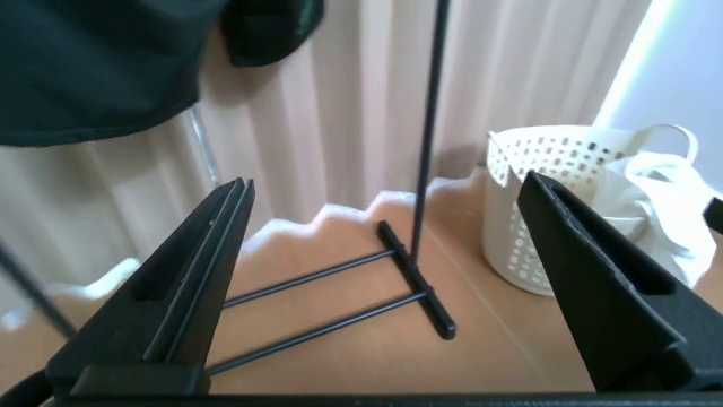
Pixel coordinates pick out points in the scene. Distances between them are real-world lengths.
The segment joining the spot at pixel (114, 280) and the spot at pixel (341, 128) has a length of 0.770 meters.
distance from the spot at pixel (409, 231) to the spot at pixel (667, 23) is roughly 1.044 meters
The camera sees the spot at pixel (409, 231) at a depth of 1.185 meters.
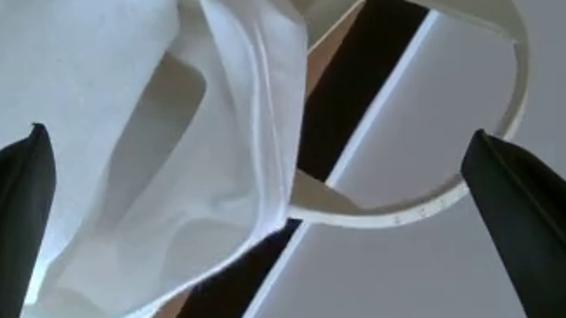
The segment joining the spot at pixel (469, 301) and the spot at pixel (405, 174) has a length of 0.167 meters.
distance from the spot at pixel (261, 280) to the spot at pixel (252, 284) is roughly 0.014 meters
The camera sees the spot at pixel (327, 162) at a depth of 0.773 meters.
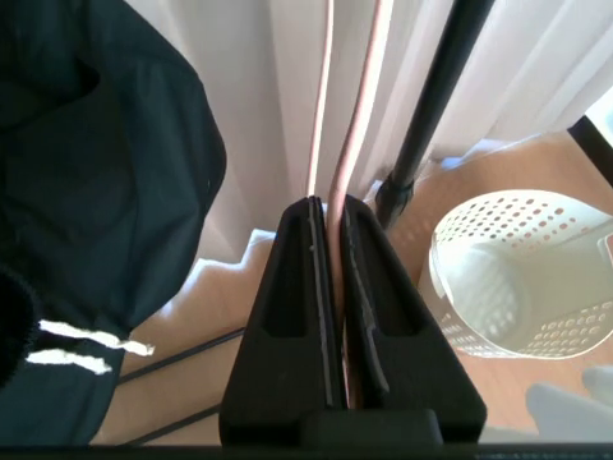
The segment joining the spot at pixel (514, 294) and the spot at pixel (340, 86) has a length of 0.804 meters.
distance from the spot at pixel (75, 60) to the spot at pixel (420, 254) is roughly 1.145 meters
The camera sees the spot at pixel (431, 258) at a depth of 0.957 meters.
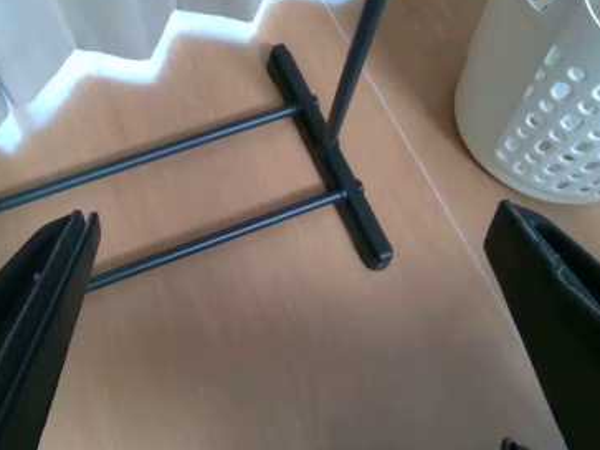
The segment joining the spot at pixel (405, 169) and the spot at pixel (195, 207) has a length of 0.341 meters.
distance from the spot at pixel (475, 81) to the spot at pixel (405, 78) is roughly 0.159 meters
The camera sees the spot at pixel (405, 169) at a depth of 0.895 meters.
